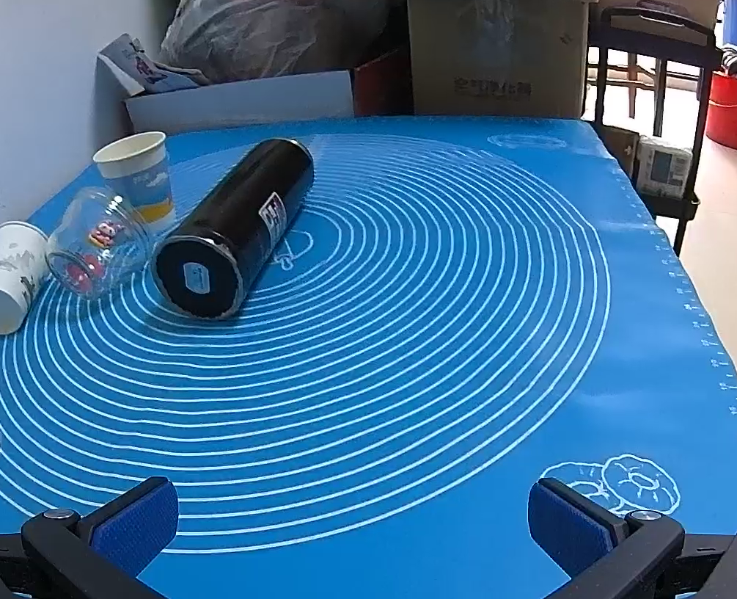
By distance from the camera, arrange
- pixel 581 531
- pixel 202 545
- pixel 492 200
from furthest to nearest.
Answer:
1. pixel 492 200
2. pixel 202 545
3. pixel 581 531

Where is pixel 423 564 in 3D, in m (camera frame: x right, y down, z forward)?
(0.024, 0.111, 0.212)

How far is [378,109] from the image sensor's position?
0.760 metres

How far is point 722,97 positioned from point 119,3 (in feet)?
7.190

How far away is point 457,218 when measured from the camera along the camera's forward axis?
458 mm

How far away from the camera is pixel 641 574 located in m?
0.066

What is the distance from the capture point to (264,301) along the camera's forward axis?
38.2cm

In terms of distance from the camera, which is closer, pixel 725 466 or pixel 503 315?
pixel 725 466

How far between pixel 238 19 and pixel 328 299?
22.37 inches

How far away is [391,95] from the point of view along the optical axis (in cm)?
79.3

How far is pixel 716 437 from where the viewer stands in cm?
24.6

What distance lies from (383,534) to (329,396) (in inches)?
3.67

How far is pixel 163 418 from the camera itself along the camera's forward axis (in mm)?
295

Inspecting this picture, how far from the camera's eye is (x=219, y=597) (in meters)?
0.203

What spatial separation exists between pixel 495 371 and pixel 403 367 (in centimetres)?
5.3

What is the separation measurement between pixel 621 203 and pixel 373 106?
1.325 ft

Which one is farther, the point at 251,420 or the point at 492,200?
the point at 492,200

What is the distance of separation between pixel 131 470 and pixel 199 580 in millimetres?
82

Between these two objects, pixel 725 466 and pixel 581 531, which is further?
pixel 725 466

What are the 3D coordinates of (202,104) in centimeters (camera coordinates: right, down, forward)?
(-23.9, -28.8, 74.2)

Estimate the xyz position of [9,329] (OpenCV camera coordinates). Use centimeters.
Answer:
(-29.3, 1.7, 37.9)

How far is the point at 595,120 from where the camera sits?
75.2cm

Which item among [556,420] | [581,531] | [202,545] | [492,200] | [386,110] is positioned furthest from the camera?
[386,110]
